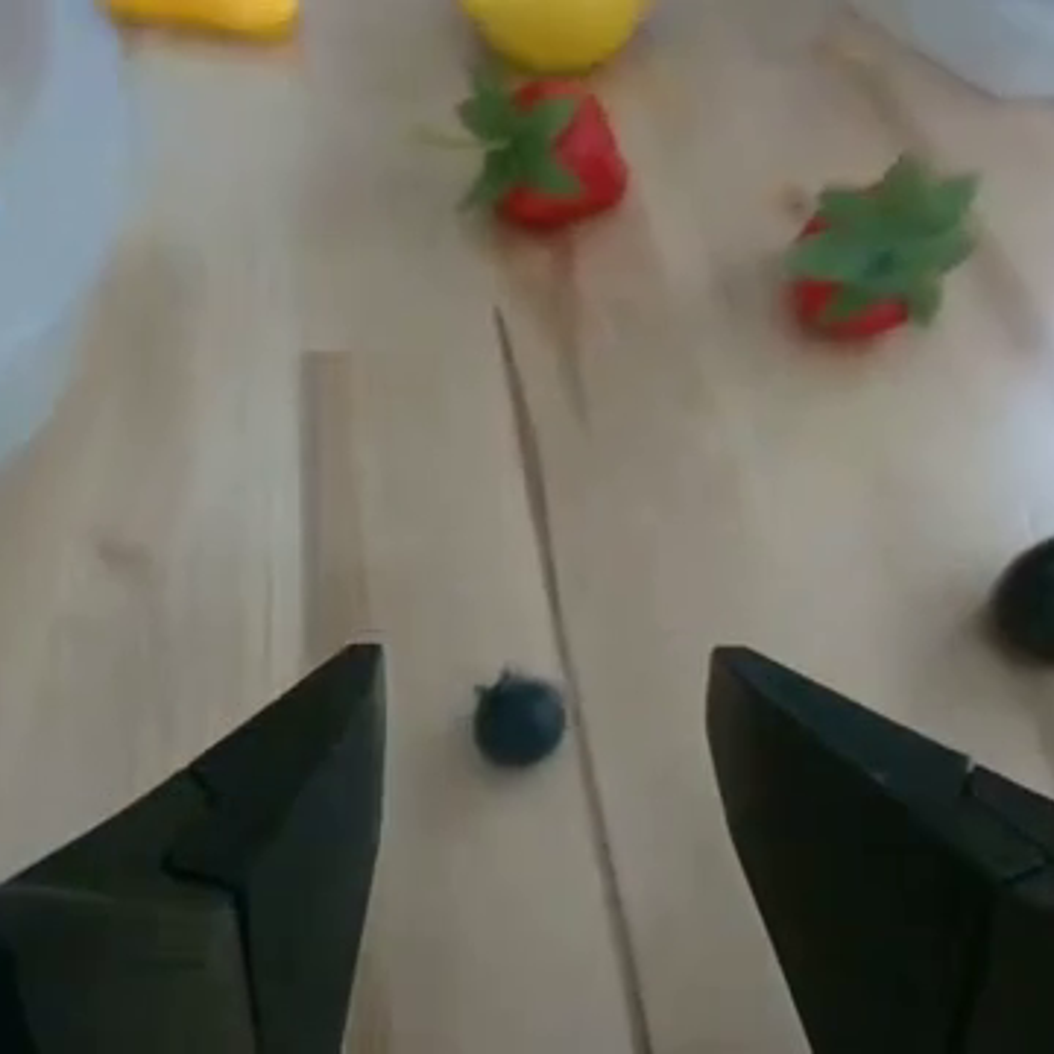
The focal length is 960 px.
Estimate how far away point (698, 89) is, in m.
0.276
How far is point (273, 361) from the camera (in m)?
0.205
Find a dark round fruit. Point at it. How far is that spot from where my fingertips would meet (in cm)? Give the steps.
Where the fingertips would meet: at (574, 686), depth ≈ 10.9 cm
Dark round fruit: at (522, 704), depth ≈ 15.0 cm
Ahead = object depth - fingertip depth = 15.0 - 10.9 = 4.1 cm
Right of the fingertips ≈ -0.4 cm
Down from the fingertips ≈ 1.0 cm
Distance = √(ahead² + right² + down²) = √(4.1² + (-0.4)² + 1.0²) = 4.2 cm
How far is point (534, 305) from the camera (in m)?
0.219
